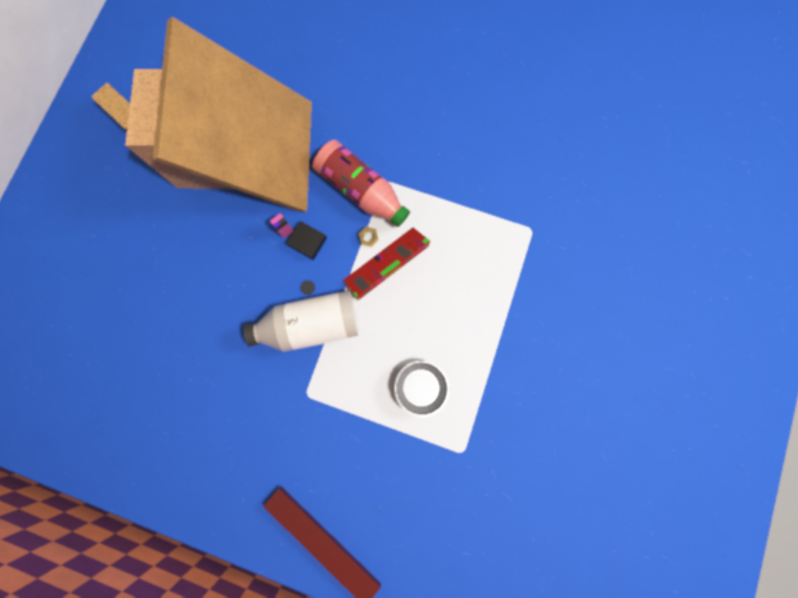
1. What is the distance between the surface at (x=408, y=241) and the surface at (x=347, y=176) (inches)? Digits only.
5.0
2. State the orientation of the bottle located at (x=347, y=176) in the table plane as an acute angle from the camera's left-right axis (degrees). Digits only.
40
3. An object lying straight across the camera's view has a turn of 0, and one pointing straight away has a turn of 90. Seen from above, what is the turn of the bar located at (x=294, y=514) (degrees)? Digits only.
41
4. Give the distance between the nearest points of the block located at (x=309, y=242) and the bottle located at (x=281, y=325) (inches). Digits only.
2.4
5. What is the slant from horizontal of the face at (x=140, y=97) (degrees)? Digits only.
0
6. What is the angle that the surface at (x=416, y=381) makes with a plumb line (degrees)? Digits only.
89
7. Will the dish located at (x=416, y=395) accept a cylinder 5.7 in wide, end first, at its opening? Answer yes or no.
No.
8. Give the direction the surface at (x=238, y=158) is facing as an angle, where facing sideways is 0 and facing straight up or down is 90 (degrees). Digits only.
33
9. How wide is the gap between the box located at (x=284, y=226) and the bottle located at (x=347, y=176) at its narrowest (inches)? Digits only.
3.3
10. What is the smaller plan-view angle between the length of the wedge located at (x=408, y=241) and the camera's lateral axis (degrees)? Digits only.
38
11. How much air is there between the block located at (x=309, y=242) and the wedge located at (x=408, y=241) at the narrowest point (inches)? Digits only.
2.0
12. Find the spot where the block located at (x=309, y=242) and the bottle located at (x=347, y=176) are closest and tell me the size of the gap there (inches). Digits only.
2.4
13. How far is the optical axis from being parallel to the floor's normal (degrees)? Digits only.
8
